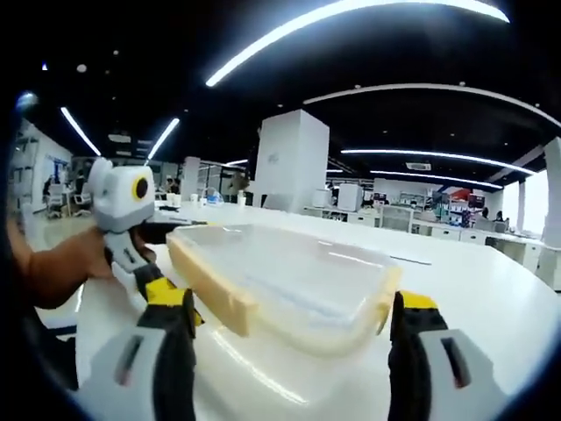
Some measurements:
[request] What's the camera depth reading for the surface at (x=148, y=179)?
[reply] 6.4 in
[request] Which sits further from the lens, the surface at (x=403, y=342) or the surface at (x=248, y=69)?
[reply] the surface at (x=248, y=69)
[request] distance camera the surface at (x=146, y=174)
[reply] 6.2 in
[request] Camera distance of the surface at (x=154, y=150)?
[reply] 171.5 in
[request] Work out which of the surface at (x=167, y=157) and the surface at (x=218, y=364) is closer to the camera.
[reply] the surface at (x=218, y=364)
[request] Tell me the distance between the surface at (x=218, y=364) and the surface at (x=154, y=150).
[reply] 246.6 in
